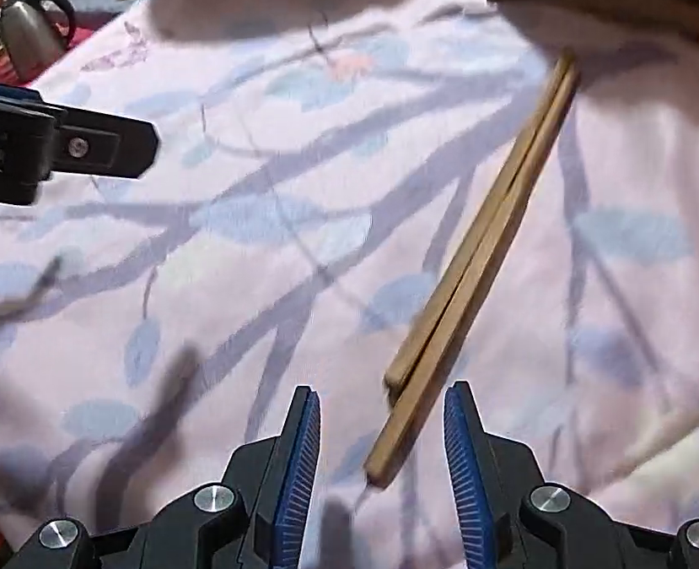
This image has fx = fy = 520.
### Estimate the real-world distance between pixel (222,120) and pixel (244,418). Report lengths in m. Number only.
0.16

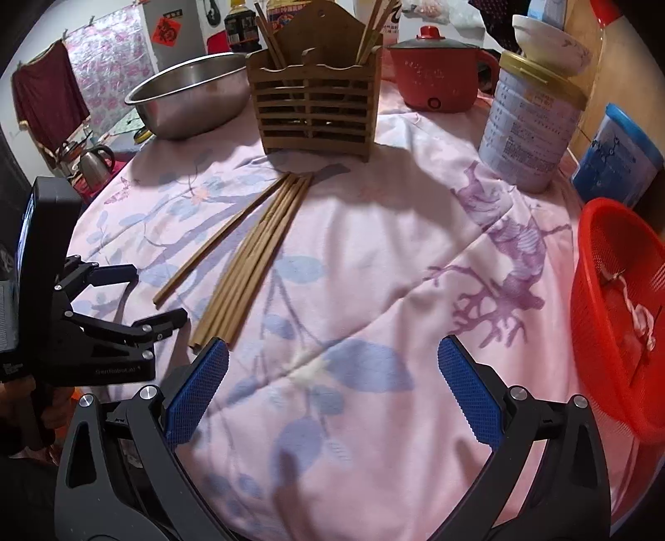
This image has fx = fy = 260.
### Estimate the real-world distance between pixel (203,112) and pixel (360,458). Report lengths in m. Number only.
0.49

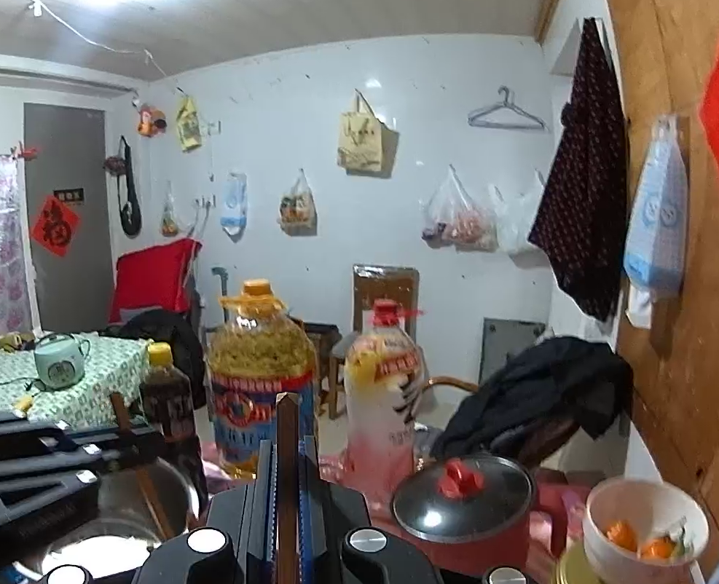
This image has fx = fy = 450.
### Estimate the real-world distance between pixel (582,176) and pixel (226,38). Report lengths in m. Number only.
2.11

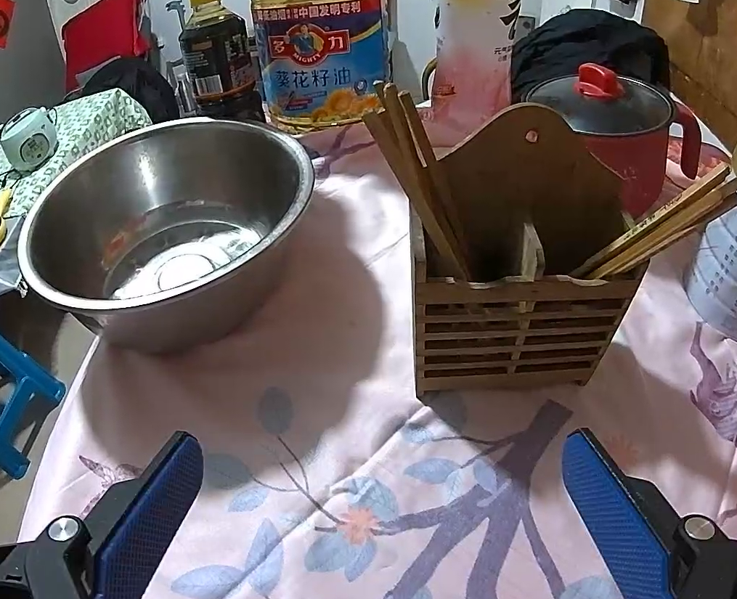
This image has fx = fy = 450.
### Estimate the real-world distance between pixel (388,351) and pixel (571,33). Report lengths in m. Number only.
0.91

